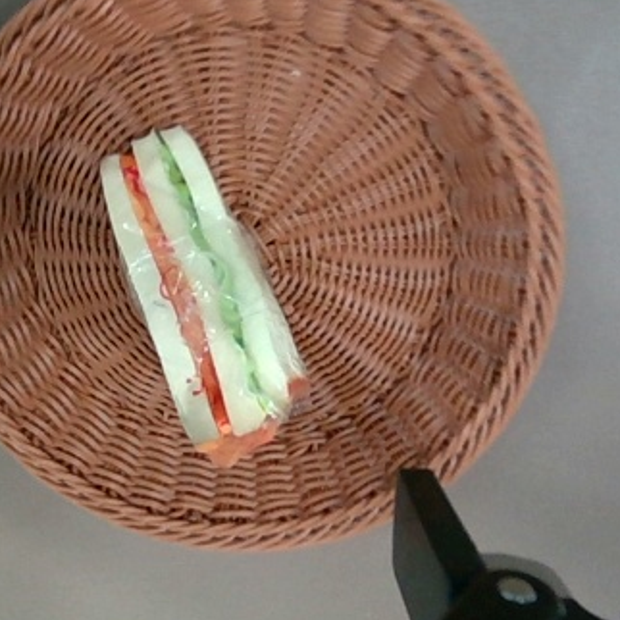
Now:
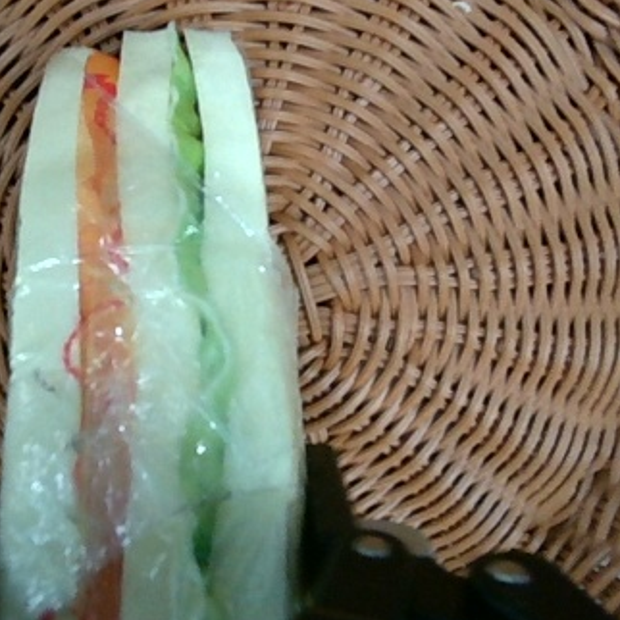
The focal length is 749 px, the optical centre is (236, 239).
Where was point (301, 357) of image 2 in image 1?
[266, 270]
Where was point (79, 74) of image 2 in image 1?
[118, 170]
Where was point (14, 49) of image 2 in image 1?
[79, 159]
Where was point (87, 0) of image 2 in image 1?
[108, 125]
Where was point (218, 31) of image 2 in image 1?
[176, 126]
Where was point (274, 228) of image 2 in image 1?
[234, 212]
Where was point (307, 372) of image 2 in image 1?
[273, 278]
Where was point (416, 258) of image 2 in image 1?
[308, 208]
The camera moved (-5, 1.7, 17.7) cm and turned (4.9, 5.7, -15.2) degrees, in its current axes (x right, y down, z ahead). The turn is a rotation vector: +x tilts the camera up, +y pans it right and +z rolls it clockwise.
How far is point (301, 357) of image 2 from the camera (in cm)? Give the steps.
Same point in image 1: (266, 270)
Lens distortion: small
Without the rotation = (266, 270) rotated by (-4.9, -5.7, 15.2) degrees = (174, 331)
Parallax in x = 174 - 301 = -127 px
Pixels from centre = 174 - 236 = -62 px
Depth = (focal length * move right - pixels from centre * move ahead) / parallax = (749 * (-5) - (-62) * 17.7) / (-127) = (-3745 - (-1097.4)) / (-127) = -2647.6 / (-127) = 20.8 cm
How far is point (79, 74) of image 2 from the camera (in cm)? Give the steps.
Same point in image 1: (118, 170)
Lens distortion: small
Without the rotation = (118, 170) rotated by (-4.9, -5.7, 15.2) degrees = (56, 194)
Parallax in y = 194 - 74 = 120 px
Pixels from centre = 194 - 239 = -45 px
Depth = (focal length * move down - pixels from centre * move ahead) / parallax = (749 * 1.7 - (-45) * 17.7) / 120 = (1273.3 - (-796.5)) / 120 = 2069.8 / 120 = 17.2 cm
